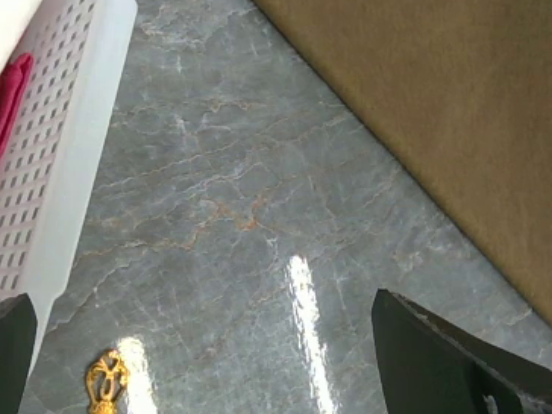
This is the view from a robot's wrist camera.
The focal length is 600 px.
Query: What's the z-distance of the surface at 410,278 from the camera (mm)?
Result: 473 millimeters
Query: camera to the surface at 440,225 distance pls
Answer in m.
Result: 0.500 meters
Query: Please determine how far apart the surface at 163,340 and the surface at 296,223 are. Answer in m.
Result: 0.129 meters
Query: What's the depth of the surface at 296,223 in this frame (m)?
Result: 0.426 meters
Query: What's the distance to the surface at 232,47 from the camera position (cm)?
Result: 42.4 centimeters
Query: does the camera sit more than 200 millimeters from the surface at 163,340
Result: yes
